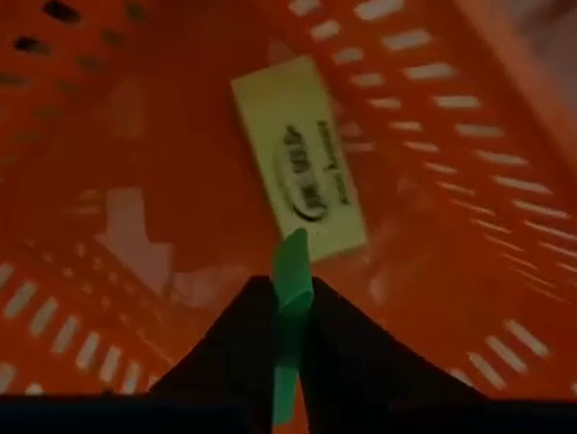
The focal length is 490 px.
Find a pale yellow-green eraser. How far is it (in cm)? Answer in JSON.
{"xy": [280, 95], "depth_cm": 11.0}
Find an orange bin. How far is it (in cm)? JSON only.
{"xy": [24, 231], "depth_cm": 12.0}
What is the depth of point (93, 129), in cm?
11.3
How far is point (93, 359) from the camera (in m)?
0.122
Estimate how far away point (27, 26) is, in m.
0.069
